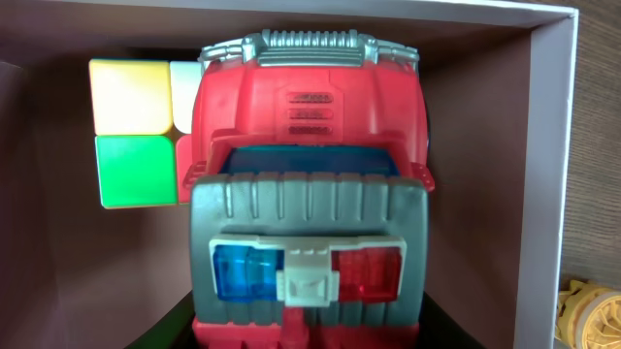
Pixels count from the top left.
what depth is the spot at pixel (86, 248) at 15.0 centimeters
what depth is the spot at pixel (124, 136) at 10.1 centimeters
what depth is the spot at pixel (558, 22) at 9.4 centimeters
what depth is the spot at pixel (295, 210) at 6.1 centimeters
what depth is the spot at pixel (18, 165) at 13.2 centimeters
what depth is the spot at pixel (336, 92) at 7.1 centimeters
